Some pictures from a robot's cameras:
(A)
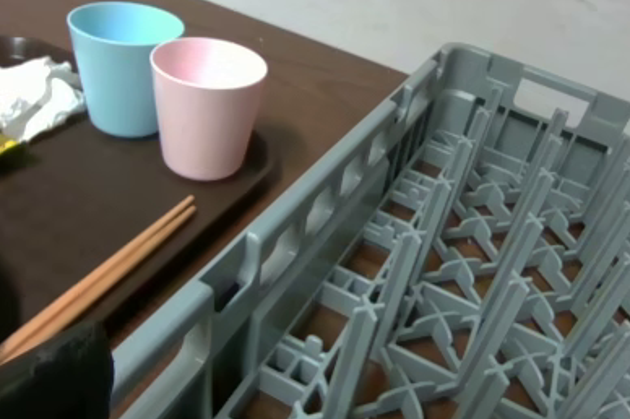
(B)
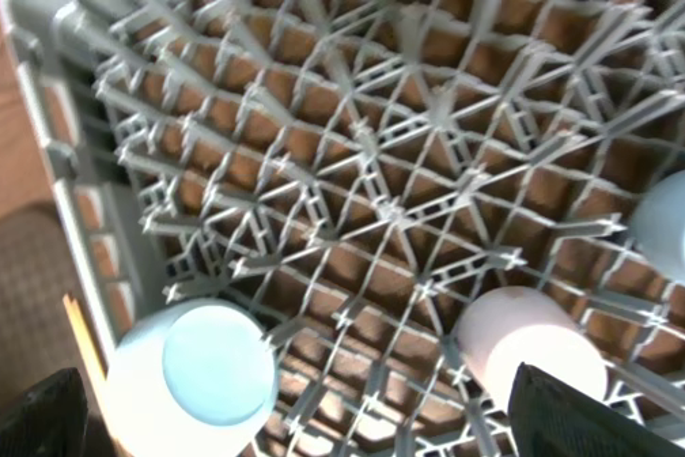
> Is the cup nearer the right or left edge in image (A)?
left
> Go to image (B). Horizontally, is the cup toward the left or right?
left
